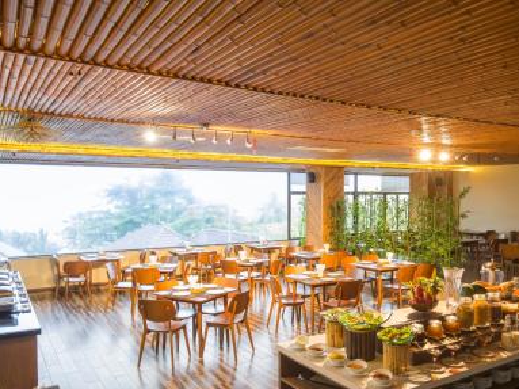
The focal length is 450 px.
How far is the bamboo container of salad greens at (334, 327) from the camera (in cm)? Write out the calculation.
Opposite edges: (335, 307), (335, 348)
Physical size ≈ 31.3 cm
Apparent size = 348 − 307 = 41 px
Distance from the camera = focal length × physical size / apparent size = 450 × 31.3 / 41 = 343.5 cm
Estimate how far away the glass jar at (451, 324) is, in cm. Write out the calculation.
Opposite edges: (451, 314), (451, 335)
Physical size ≈ 15.5 cm
Apparent size = 335 − 314 = 21 px
Distance from the camera = focal length × physical size / apparent size = 450 × 15.5 / 21 = 332.1 cm
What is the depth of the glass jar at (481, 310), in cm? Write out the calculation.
Opposite edges: (480, 294), (482, 326)
Physical size ≈ 25.8 cm
Apparent size = √((482 − 480)² + (326 − 294)²) = 32 px
Distance from the camera = focal length × physical size / apparent size = 450 × 25.8 / 32 = 362.8 cm
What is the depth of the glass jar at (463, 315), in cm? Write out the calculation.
Opposite edges: (464, 297), (465, 329)
Physical size ≈ 25.4 cm
Apparent size = √((465 − 464)² + (329 − 297)²) = 32 px
Distance from the camera = focal length × physical size / apparent size = 450 × 25.4 / 32 = 357.2 cm
